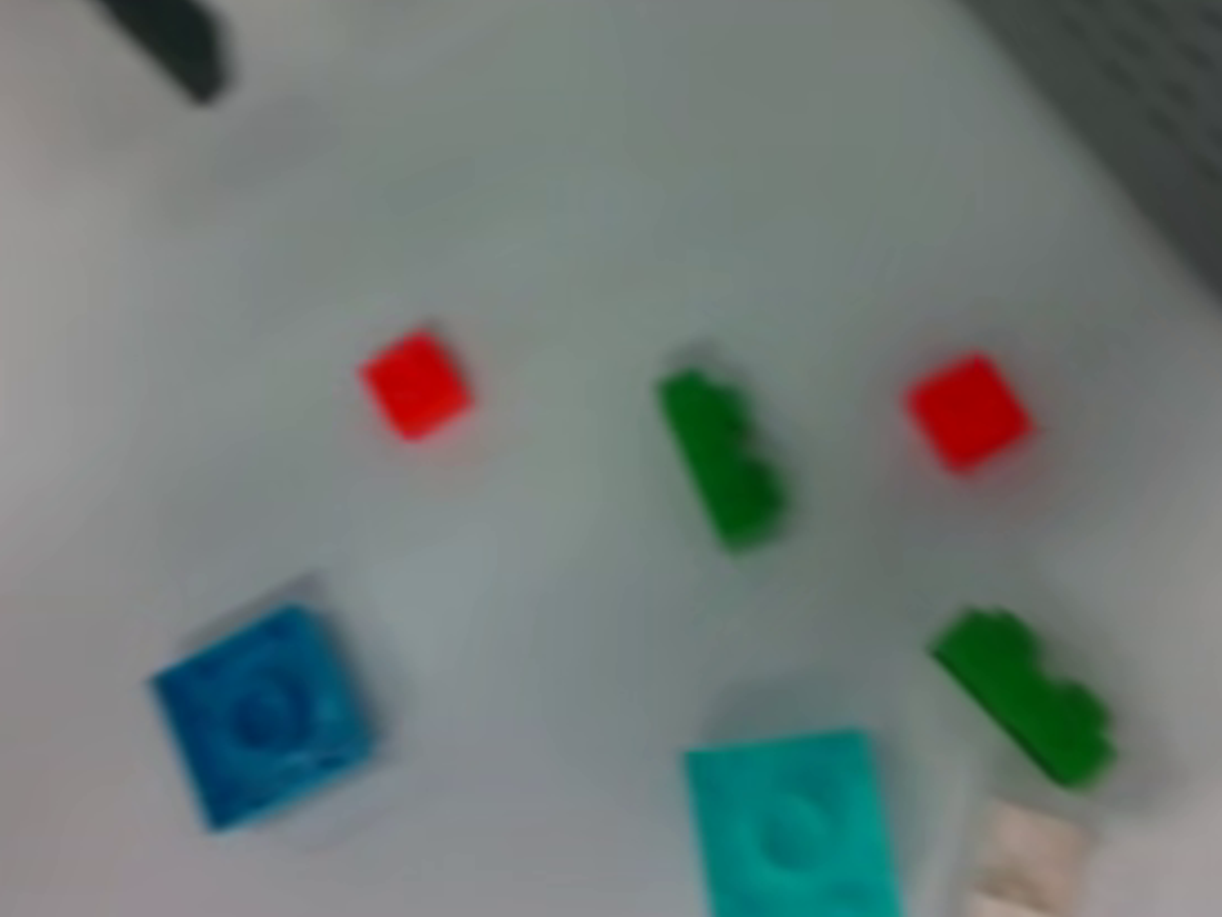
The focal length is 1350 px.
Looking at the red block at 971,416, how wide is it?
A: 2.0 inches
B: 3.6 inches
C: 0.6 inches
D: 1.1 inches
C: 0.6 inches
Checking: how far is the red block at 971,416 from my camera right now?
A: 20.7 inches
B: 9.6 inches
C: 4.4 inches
B: 9.6 inches
